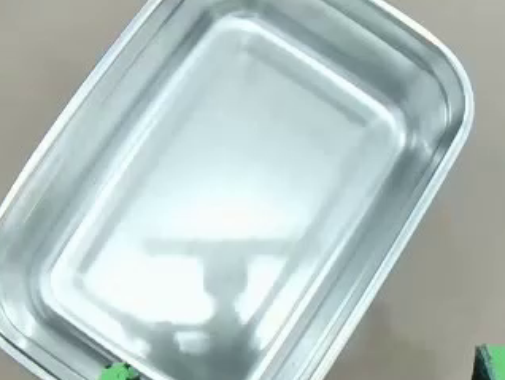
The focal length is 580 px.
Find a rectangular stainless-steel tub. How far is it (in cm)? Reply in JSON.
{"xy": [226, 191], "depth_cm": 25.2}
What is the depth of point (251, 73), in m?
0.258
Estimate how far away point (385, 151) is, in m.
0.263
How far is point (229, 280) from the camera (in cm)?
24.9
